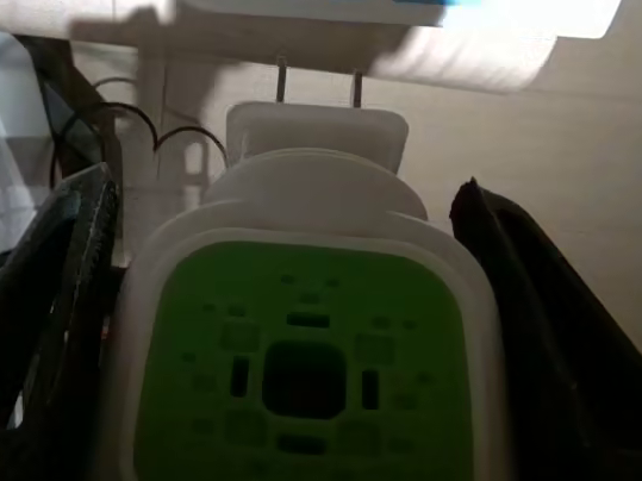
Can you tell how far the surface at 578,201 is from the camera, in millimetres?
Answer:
1264 millimetres from the camera.
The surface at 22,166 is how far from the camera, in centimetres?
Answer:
Depth: 86.5 centimetres.
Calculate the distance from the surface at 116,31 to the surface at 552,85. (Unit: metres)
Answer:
Looks like 0.983 metres.
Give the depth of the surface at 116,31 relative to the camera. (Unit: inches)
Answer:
I'd estimate 11.7 inches.
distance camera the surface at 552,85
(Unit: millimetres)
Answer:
I'd say 1176 millimetres.
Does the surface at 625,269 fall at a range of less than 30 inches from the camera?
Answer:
No.
